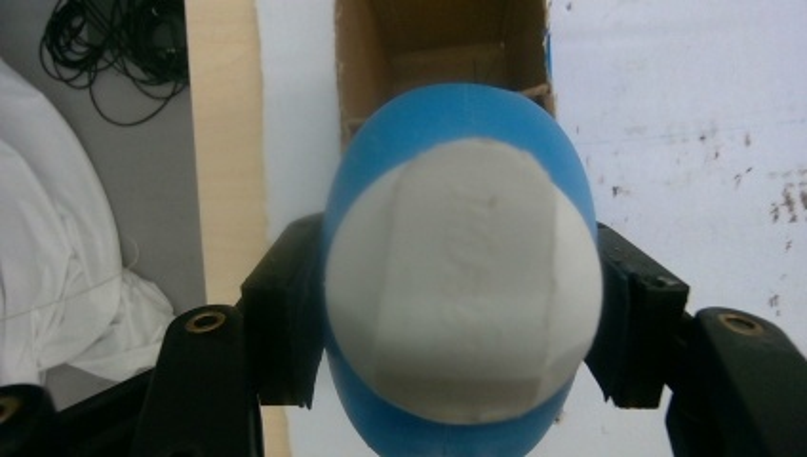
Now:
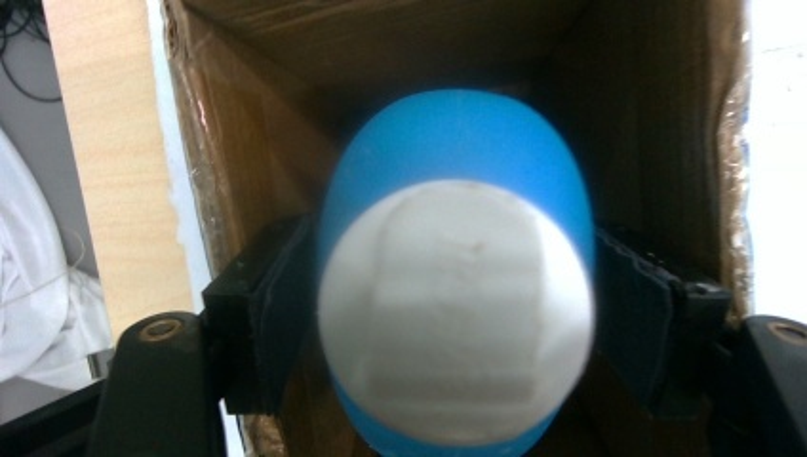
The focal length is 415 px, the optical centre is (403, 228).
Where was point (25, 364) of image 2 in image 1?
[75, 353]
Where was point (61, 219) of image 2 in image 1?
[121, 227]
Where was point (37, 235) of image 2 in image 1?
[100, 238]
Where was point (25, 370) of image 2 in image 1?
[74, 358]
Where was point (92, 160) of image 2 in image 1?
[208, 179]
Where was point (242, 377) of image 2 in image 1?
on the gripper
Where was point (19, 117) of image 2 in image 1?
[99, 137]
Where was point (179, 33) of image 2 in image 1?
[343, 136]
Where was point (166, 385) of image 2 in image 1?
on the gripper
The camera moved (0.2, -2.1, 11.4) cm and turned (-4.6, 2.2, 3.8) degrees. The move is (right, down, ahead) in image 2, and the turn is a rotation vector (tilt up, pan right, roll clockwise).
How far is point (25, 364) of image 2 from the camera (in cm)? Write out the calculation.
Match in image 1: (75, 353)
Lens distortion: small
Without the rotation = (75, 353) rotated by (4.6, -2.2, -3.8) degrees = (64, 343)
Shift in x = 64 - 25 = 39 px
Pixels from centre = 64 - 403 = -339 px
Depth = (focal length * move right - pixels from centre * move ahead) / shift = (415 * 0.2 - (-339) * 11.4) / 39 = (83 - (-3864.6)) / 39 = 3947.6 / 39 = 101.2 cm
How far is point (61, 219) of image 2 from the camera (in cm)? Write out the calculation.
Match in image 1: (121, 227)
Lens distortion: small
Without the rotation = (121, 227) rotated by (4.6, -2.2, -3.8) degrees = (96, 213)
Shift in x = 96 - 61 = 35 px
Pixels from centre = 96 - 403 = -307 px
Depth = (focal length * move right - pixels from centre * move ahead) / shift = (415 * 0.2 - (-307) * 11.4) / 35 = (83 - (-3499.8)) / 35 = 3582.8 / 35 = 102.4 cm
